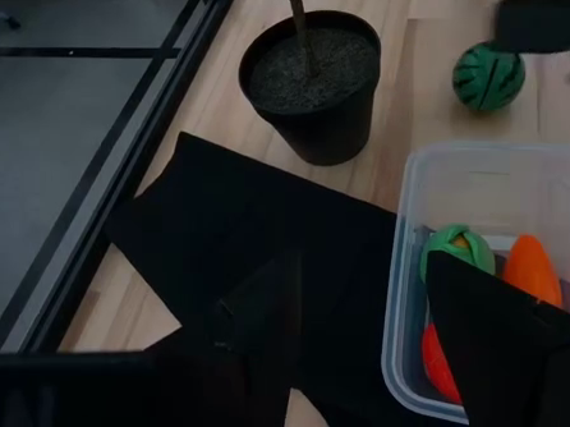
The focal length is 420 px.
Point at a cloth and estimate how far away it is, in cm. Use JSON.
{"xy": [262, 223], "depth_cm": 38.7}
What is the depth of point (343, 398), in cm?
29.8
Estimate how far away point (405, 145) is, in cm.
40.9
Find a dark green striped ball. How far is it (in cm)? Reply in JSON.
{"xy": [488, 76], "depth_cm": 36.7}
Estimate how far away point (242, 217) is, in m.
0.393
